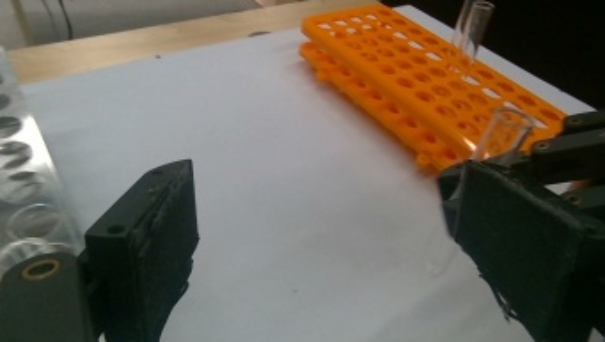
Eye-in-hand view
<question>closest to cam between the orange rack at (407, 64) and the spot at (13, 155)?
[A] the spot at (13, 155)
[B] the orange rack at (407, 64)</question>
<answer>A</answer>
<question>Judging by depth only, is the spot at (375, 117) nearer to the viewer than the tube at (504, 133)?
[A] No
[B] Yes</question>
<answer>A</answer>
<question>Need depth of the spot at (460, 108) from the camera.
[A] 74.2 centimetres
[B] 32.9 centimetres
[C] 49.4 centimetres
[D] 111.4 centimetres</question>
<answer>B</answer>
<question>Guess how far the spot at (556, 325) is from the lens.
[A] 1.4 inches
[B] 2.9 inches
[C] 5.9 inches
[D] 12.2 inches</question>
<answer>B</answer>
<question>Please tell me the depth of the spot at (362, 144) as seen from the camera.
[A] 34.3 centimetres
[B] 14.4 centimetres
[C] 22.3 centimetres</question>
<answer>A</answer>
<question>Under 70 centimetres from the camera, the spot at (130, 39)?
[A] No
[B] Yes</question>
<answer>B</answer>
